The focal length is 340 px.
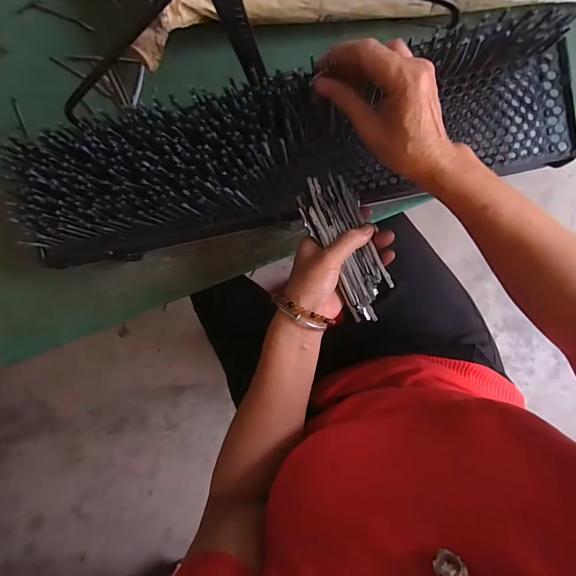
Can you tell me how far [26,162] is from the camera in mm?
365

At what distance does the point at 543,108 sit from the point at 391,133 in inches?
7.79

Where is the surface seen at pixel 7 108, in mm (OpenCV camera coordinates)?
(-405, -259, 491)

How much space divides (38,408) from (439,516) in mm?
1461

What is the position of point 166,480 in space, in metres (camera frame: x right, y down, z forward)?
(-0.446, 0.705, 1.245)

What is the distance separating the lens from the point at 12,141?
0.363m

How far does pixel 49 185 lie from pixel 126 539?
138.4 cm

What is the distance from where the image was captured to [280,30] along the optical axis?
16.90 inches

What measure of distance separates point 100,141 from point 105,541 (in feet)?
4.818

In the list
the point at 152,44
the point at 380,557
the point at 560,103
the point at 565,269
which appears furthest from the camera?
the point at 152,44

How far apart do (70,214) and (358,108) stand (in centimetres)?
31.0

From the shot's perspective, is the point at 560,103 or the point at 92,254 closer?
the point at 560,103

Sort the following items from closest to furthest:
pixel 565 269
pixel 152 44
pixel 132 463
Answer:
pixel 565 269 → pixel 152 44 → pixel 132 463

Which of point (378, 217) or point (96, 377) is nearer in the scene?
point (378, 217)

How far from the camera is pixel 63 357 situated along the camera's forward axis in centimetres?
125.6

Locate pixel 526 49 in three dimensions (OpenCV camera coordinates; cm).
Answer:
(22.7, -22.6, 32.3)

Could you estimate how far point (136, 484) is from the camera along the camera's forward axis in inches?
47.97

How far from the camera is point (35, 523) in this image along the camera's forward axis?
1.322 metres

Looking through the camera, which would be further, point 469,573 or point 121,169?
point 121,169

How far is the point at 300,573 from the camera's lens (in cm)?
21.6

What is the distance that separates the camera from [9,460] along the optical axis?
49.38 inches

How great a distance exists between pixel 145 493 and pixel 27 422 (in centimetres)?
50.5

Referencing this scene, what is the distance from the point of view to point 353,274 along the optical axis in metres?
0.338
